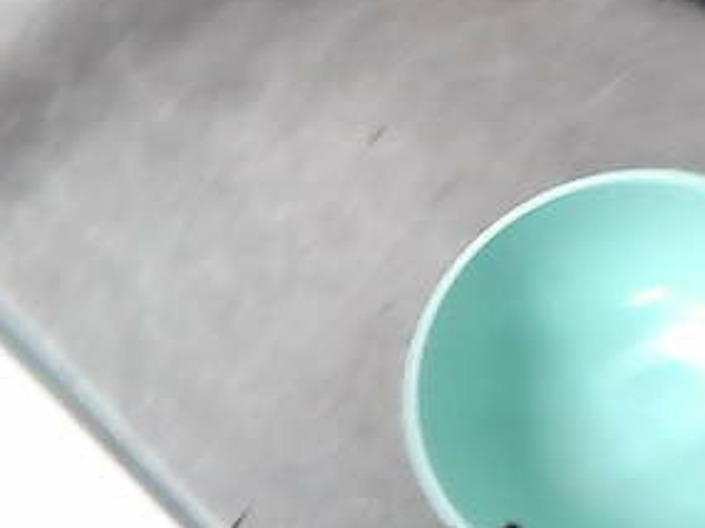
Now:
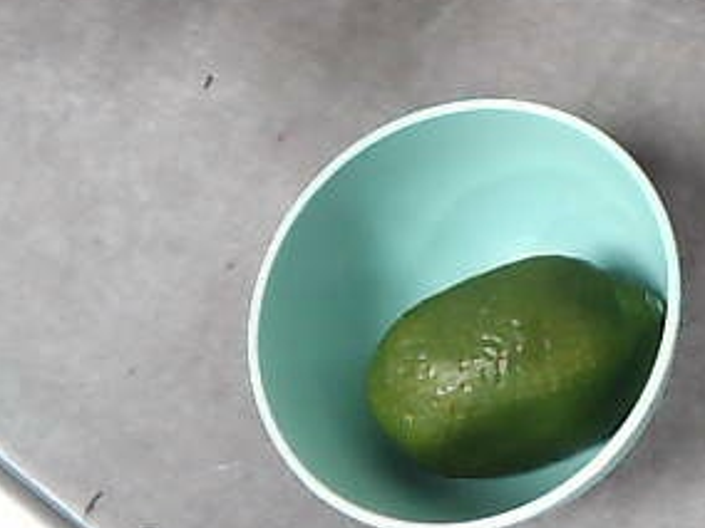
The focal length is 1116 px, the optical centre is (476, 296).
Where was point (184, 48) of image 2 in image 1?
[358, 101]
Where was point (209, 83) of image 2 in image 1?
[379, 135]
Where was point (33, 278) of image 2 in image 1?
[197, 307]
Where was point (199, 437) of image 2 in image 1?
[341, 474]
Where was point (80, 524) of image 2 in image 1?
out of view
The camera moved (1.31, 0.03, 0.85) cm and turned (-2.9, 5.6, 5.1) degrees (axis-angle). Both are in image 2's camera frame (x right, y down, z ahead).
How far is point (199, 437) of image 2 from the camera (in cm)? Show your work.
Match in image 1: (341, 474)
Lens distortion: small
Corrected for the turn = (341, 474) rotated by (2.9, -5.6, -5.1) degrees = (244, 435)
Disparity in x = 244 - 199 = 45 px
Pixels from centre = 244 - 476 = -232 px
Depth = (focal length * move right - pixels from centre * move ahead) / disparity = (1116 * 1.31 - (-232) * 0.85) / 45 = (1461.96 - (-197.2)) / 45 = 1659.16 / 45 = 36.9 cm
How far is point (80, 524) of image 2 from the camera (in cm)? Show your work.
Match in image 1: out of view, so can't triangulate
Depth by eye ~ 38.3 cm
